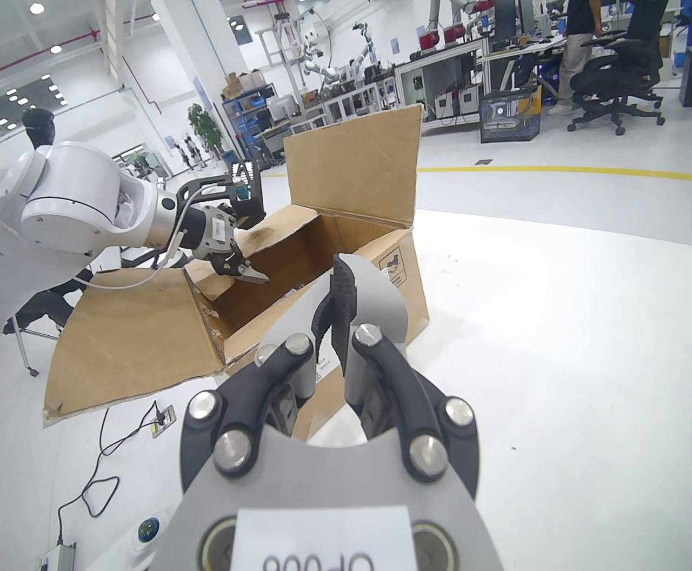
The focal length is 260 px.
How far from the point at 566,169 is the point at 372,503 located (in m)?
2.398

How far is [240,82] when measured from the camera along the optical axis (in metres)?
4.541

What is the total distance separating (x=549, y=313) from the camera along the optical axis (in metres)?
0.320

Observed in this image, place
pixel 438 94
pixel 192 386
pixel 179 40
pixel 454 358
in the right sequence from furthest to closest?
pixel 179 40 > pixel 438 94 > pixel 192 386 > pixel 454 358

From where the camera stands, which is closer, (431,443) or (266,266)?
(431,443)

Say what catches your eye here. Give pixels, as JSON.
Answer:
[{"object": "box", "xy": [351, 178]}]

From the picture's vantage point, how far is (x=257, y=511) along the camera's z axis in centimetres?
4.8

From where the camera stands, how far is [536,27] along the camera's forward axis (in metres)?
2.352

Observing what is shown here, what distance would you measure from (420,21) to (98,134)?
21.644 ft

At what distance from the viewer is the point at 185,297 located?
1.020 feet

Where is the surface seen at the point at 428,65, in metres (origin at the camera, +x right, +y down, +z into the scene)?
(1.123, -2.563, 3.003)

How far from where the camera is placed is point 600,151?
169.6cm

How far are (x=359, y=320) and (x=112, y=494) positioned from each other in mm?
1491

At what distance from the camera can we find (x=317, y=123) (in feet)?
15.275

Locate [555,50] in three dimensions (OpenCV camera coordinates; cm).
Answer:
(211.5, -217.8, 220.3)

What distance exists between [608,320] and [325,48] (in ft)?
22.195

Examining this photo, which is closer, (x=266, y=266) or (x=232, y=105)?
(x=266, y=266)

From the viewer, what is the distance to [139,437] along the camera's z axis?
1.114 metres
